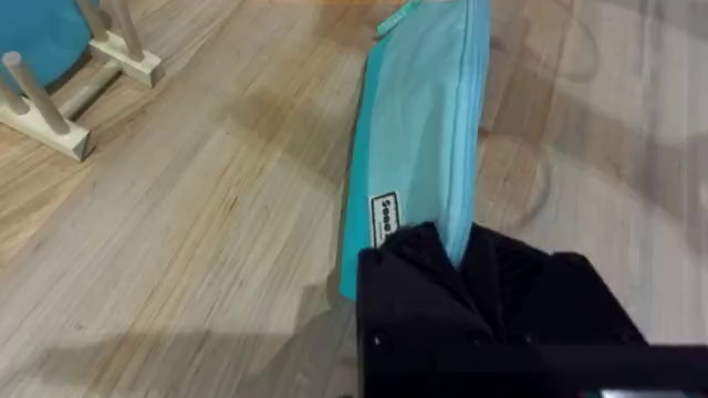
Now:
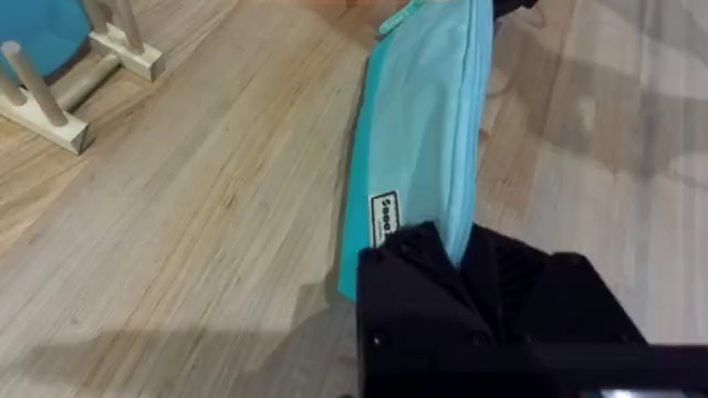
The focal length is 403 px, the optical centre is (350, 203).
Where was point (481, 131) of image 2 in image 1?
[481, 129]
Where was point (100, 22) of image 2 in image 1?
[99, 30]
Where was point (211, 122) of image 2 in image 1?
[212, 126]
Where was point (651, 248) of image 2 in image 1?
[654, 244]
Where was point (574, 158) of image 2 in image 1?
[576, 155]
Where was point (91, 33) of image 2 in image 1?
[91, 41]
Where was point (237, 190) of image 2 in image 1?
[238, 194]
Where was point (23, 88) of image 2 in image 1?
[25, 98]
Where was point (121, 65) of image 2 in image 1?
[121, 72]
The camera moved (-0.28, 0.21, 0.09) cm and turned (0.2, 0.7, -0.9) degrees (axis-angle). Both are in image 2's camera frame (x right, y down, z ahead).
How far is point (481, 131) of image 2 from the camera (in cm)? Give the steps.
In image 1: (481, 129)
Lens distortion: small
With the camera's turn undone = (481, 129) rotated by (-0.2, -0.7, 0.9) degrees = (477, 133)
Disparity in x = 477 - 481 = -4 px, too small to triangulate
Depth ≈ 33.2 cm
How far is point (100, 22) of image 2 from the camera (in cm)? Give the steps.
In image 1: (99, 30)
Lens distortion: small
With the camera's turn undone = (99, 30) rotated by (-0.2, -0.7, 0.9) degrees = (95, 26)
Disparity in x = 95 - 100 = -5 px, too small to triangulate
Depth ≈ 25.1 cm
